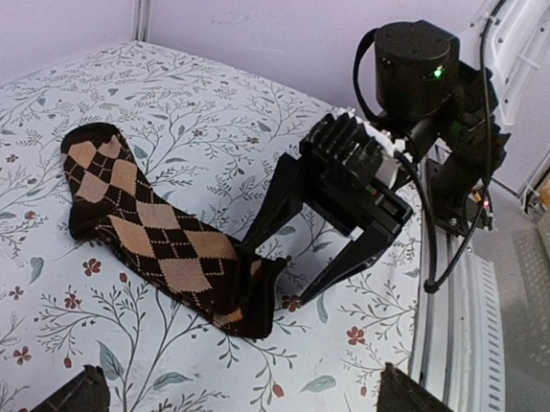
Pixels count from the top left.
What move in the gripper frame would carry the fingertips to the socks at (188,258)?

left 0.044 m, down 0.051 m, forward 0.165 m

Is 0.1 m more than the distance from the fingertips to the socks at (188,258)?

no

